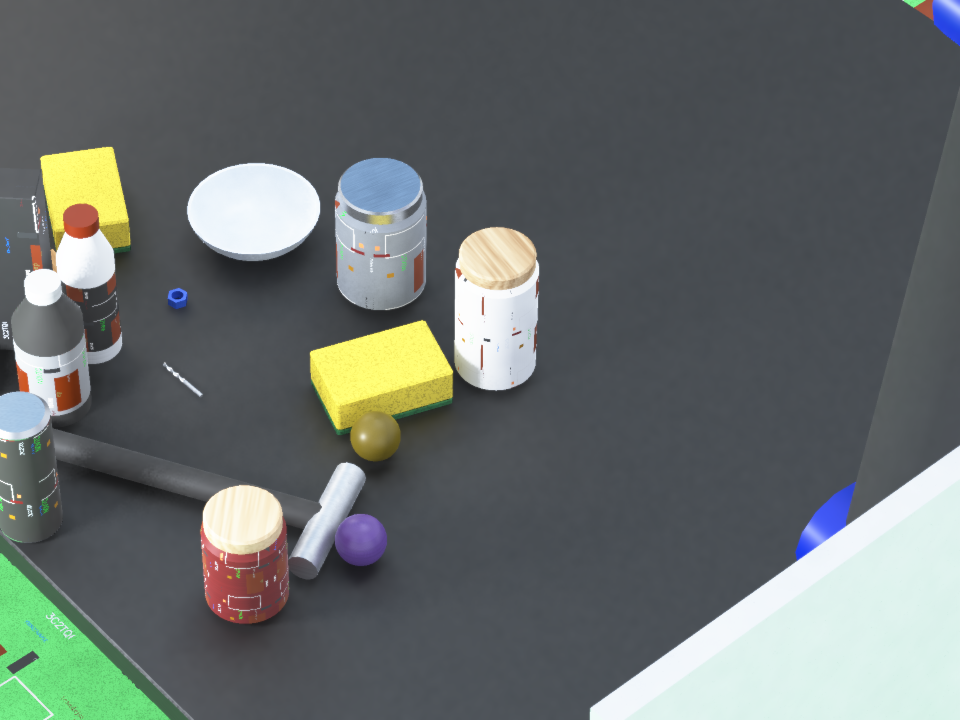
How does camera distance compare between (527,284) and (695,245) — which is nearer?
(527,284)

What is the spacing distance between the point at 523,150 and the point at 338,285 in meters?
0.253

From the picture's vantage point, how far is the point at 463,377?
2.759 metres

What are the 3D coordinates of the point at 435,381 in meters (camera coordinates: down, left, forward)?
(0.018, 0.038, 2.718)

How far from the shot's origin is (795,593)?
6.581 ft

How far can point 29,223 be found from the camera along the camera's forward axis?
8.765ft

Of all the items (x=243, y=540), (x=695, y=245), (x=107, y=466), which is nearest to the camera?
(x=243, y=540)

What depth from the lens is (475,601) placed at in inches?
102.14

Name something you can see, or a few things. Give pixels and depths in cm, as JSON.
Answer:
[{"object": "bowl", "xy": [253, 211], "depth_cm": 290.6}, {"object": "sponge", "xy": [381, 375], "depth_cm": 271.5}]

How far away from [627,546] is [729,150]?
1.646ft

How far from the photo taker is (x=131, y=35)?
308.1 centimetres

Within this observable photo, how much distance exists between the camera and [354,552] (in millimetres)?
2592

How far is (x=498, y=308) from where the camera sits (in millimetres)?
2679

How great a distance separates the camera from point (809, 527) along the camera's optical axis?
93.59 inches

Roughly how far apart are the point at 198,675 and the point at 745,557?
0.463m

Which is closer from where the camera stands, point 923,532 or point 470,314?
point 923,532

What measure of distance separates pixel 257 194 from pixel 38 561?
46.2cm

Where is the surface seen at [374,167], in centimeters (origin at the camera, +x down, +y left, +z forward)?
(-16.8, 9.2, 277.8)
